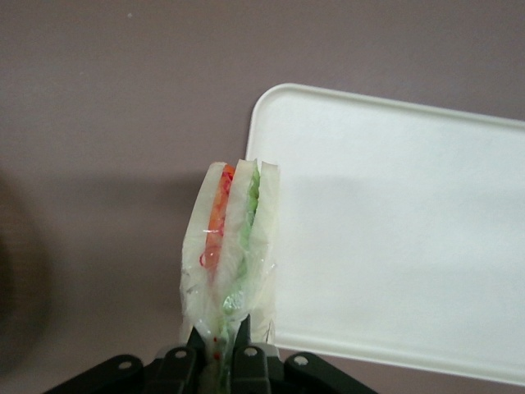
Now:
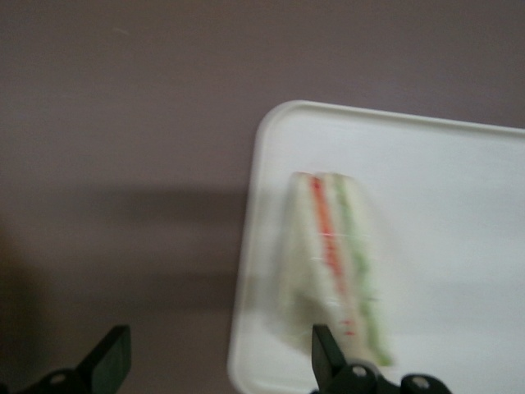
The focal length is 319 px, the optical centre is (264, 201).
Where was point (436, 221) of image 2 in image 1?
[402, 192]
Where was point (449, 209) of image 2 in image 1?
[413, 183]
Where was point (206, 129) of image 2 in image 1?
[205, 107]
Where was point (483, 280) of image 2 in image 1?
[439, 243]
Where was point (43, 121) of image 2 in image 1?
[55, 95]
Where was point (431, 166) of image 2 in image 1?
[399, 145]
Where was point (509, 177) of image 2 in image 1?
[463, 156]
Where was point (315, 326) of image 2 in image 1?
on the gripper
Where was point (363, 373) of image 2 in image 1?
on the gripper
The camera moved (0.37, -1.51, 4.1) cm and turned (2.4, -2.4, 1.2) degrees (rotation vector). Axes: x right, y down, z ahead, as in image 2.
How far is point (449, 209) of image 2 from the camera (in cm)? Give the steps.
Match in image 1: (413, 183)
Lens distortion: small
Without the rotation = (413, 183) rotated by (-2.4, 2.4, -1.2) degrees = (429, 193)
Parallax in x = 429 - 449 = -20 px
Pixels from centre = 429 - 264 = 165 px
Depth = (focal length * move right - pixels from centre * move ahead) / parallax = (319 * 0.37 - 165 * 4.1) / (-20) = (118.03 - 676.5) / (-20) = -558.47 / (-20) = 27.9 cm
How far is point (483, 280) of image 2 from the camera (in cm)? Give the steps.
Match in image 1: (439, 243)
Lens distortion: small
Without the rotation = (439, 243) rotated by (-2.4, 2.4, -1.2) degrees = (459, 254)
Parallax in y = 254 - 280 = -26 px
Pixels from centre = 254 - 201 = 53 px
Depth = (focal length * move down - pixels from centre * move ahead) / parallax = (319 * (-1.51) - 53 * 4.1) / (-26) = (-481.69 - 217.3) / (-26) = -698.99 / (-26) = 26.9 cm
